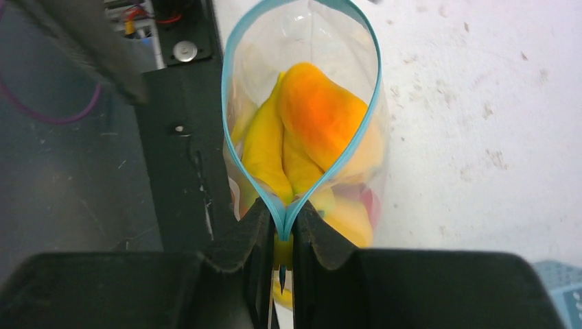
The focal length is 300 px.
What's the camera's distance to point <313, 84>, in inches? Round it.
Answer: Estimated at 8 in.
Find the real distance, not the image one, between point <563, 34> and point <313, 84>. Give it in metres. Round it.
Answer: About 0.45 m.
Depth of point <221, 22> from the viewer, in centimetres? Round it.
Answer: Roughly 42 cm from the viewpoint.
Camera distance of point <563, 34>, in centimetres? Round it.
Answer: 42 cm.
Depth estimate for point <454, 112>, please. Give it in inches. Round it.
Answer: Estimated at 17 in.
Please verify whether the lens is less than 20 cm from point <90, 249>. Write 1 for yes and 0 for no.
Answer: 0
